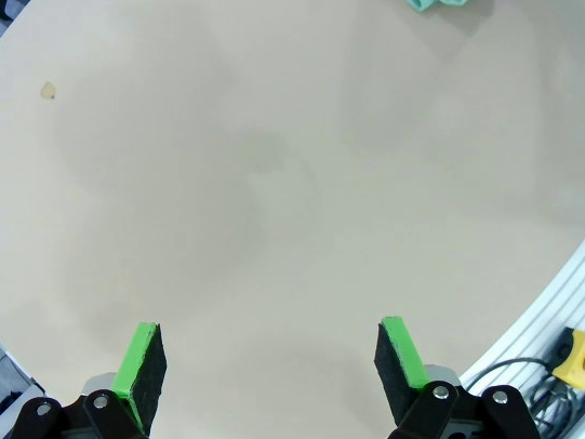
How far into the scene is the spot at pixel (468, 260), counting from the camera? 0.35 m
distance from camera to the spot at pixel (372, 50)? 0.32 m
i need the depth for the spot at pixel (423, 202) 0.34 m
